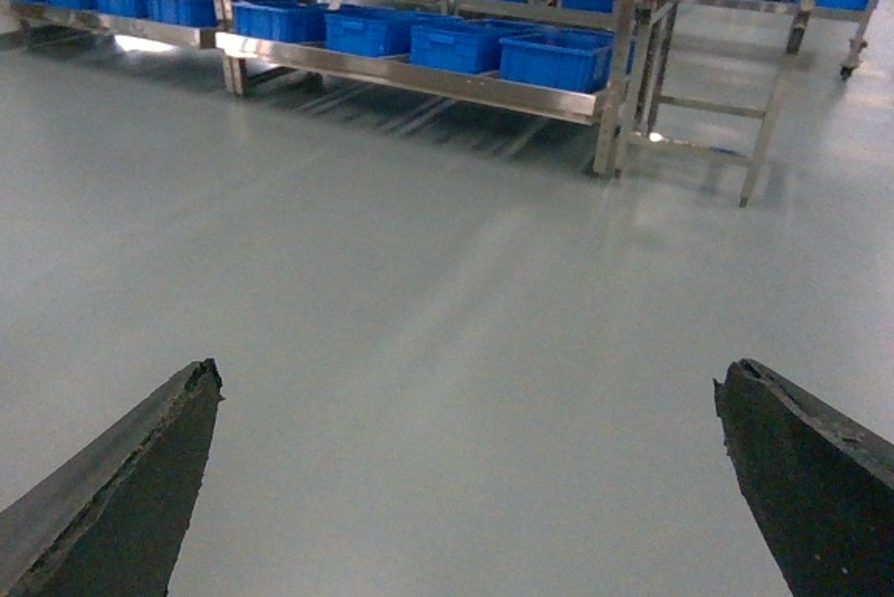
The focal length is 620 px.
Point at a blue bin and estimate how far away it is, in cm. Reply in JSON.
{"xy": [555, 58], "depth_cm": 220.9}
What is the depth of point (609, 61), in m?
2.375
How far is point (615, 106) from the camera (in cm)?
228.0
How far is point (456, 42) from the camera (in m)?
2.419
